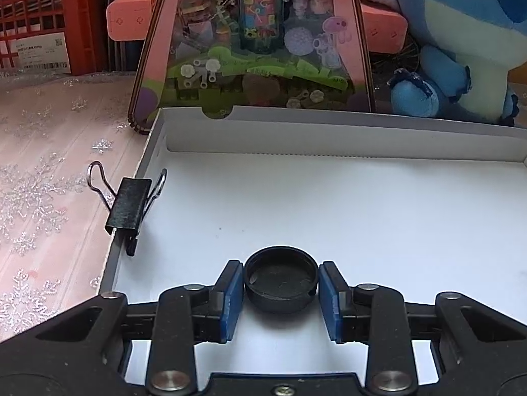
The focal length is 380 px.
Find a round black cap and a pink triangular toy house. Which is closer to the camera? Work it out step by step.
Round black cap: at (280, 285), depth ≈ 16.3 cm
Pink triangular toy house: at (255, 11), depth ≈ 23.7 cm
Depths: 16.3 < 23.7
Answer: round black cap
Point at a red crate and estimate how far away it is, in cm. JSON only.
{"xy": [7, 17], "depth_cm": 27.0}
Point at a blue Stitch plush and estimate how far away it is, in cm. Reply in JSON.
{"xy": [468, 11], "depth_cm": 22.5}
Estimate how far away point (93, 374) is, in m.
0.056
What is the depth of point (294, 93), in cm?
26.6
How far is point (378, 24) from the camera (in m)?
0.263
